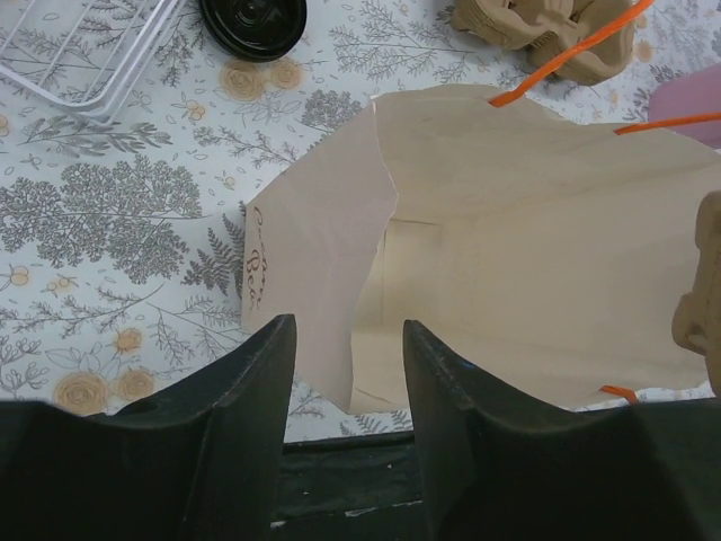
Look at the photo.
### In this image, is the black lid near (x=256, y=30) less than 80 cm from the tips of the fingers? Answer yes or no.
Yes

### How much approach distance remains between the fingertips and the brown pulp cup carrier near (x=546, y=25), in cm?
Approximately 39.4 cm

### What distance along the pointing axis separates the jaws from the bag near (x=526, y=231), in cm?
Approximately 16.4 cm

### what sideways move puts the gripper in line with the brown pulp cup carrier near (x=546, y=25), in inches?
Right 7.7 in

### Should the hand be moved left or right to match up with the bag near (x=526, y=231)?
Right

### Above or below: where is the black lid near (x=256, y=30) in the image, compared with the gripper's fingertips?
Above

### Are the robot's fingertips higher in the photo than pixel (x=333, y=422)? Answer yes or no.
Yes

